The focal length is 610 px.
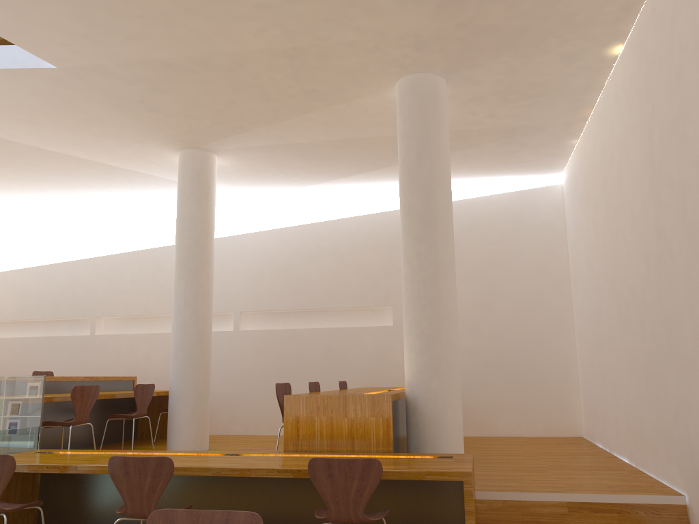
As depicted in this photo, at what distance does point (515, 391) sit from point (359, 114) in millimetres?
3919

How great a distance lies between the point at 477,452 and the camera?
5.87m

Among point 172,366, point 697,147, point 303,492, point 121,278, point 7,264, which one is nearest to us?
point 697,147

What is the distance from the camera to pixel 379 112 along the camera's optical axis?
5.75 meters

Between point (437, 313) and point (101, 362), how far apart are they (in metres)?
5.91

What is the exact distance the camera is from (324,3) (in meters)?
4.04

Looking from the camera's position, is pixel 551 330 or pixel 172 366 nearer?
pixel 172 366

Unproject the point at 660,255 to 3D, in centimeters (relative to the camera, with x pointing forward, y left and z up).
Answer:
(390, -200, 4)

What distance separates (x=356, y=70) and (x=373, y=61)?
0.20m

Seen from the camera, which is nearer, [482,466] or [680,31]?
[680,31]

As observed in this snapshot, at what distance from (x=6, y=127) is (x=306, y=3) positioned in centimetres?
413

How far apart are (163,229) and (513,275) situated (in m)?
5.02

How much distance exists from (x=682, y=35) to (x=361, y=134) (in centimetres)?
344

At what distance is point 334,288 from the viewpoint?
8107 millimetres

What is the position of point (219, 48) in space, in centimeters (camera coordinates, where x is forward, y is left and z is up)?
(469, 101, 165)

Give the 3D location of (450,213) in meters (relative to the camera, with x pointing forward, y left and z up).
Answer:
(4.81, -0.80, 0.39)

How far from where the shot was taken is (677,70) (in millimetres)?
3415

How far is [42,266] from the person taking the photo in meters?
9.09

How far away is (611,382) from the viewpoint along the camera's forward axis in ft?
18.1

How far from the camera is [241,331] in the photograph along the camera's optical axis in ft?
27.1

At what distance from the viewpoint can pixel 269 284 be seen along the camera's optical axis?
830 centimetres

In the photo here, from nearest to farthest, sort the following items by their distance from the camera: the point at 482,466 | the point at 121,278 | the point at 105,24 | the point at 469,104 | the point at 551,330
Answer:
the point at 105,24, the point at 482,466, the point at 469,104, the point at 551,330, the point at 121,278

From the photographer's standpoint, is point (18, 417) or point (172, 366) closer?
point (18, 417)
